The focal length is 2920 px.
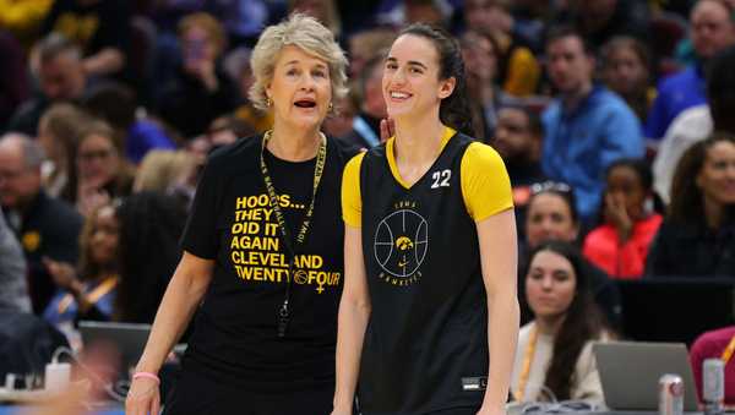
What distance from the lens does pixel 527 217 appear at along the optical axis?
16781 mm

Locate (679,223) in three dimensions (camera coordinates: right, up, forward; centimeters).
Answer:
(162, -8, 1517)

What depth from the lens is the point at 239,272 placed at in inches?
357

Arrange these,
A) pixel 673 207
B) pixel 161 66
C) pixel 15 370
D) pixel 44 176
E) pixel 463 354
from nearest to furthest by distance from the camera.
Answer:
1. pixel 463 354
2. pixel 15 370
3. pixel 673 207
4. pixel 44 176
5. pixel 161 66

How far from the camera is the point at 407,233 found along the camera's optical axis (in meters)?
8.03

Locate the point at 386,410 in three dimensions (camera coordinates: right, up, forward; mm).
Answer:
(52, -556, 7992)

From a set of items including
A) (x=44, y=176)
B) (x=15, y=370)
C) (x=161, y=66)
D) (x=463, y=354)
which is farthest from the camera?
(x=161, y=66)

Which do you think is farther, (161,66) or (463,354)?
(161,66)

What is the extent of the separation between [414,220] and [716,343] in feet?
13.6

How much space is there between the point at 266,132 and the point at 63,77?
13.3 m

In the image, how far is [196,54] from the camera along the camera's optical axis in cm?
2294

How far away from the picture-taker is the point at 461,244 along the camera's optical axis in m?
7.99

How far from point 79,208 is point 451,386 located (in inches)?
487

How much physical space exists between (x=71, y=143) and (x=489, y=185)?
12.9 m

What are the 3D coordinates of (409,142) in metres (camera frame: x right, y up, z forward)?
(0.12, 0.18, 8.20)

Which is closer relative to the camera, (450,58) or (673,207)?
(450,58)

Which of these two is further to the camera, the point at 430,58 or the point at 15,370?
the point at 15,370

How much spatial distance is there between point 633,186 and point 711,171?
179 cm

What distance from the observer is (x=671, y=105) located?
1956 centimetres

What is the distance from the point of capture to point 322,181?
912cm

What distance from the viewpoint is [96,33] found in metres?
25.0

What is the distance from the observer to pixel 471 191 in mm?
7922

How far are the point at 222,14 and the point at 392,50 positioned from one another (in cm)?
1736
